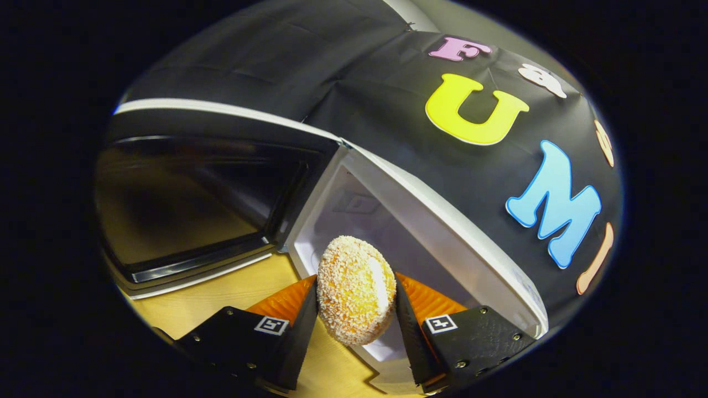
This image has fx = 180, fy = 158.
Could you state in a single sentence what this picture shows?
The picture shows a gripper holding a coated, bun-like item in front of an open appliance, with colourful letters on a black covering nearby.

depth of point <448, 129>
Looks like 49.1 centimetres.

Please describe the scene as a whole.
A gripper with orange and black fingers holds a round, golden item with a pale, crumbly coating in front of an open, microwave-like appliance. The appliance has a dark door panel and a light interior, and it stands on a light wooden surface. Colourful cut-out letters, including a yellow U and a blue M, are fixed to a black covering.

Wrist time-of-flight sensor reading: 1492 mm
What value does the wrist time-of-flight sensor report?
1492 mm.

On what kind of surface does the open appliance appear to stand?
A light wooden surface.

